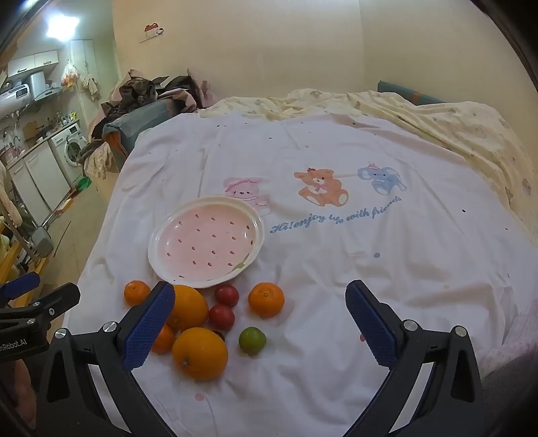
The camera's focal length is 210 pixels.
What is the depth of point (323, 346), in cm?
18.9
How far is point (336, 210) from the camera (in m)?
0.373
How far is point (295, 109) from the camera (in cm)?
95.1
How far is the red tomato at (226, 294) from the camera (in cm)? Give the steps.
True size ≈ 3.3 cm
Endpoints: (215, 290), (239, 299)
Size in pixels = sqrt((239 - 215)^2 + (299 - 290)^2) = 26 px
Distance from the camera = focal length * true size / size in pixels = 210 * 3.3 / 26 = 26.7 cm
